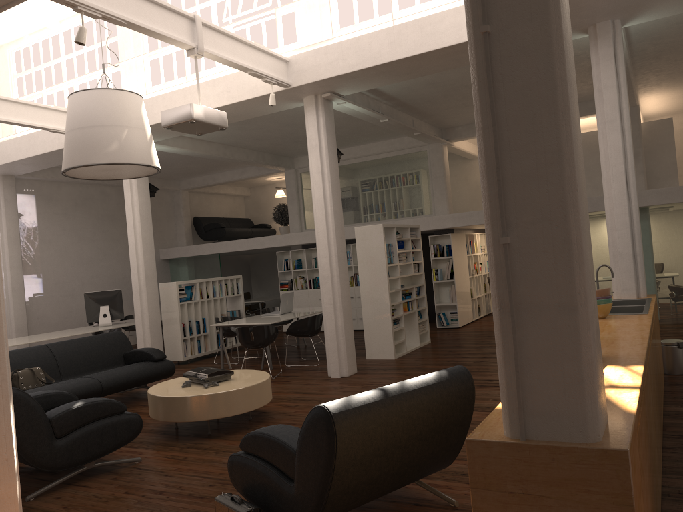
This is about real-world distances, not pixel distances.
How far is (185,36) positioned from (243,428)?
5.16m

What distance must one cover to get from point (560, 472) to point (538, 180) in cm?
126

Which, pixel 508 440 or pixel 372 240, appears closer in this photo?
pixel 508 440

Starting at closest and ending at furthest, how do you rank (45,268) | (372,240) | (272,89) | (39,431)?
(39,431)
(272,89)
(372,240)
(45,268)

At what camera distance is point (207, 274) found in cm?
1948

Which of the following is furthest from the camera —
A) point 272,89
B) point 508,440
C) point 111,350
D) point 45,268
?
point 45,268

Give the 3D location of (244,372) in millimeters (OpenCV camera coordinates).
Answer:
(-1393, 1671, 8492)

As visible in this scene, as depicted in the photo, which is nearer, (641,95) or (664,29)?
(664,29)

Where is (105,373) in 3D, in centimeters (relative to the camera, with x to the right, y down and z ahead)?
(-375, 187, 940)

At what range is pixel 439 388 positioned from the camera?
4.35m

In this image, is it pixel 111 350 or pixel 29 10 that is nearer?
pixel 111 350

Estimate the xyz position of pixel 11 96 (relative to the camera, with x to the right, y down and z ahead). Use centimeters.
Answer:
(-852, -412, 1525)

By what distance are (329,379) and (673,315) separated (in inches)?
317

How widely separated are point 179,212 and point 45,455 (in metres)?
15.5

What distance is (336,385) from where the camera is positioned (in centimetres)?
975

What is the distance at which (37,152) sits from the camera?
13081 mm

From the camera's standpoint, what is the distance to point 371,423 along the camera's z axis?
12.8 ft

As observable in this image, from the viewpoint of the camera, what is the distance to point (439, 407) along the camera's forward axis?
4.32 meters

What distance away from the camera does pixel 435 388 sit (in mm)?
4324

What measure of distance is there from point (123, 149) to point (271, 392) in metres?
3.93

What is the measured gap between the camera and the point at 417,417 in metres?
4.17

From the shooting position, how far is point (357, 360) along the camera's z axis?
12013 mm

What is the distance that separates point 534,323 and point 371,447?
1.75m
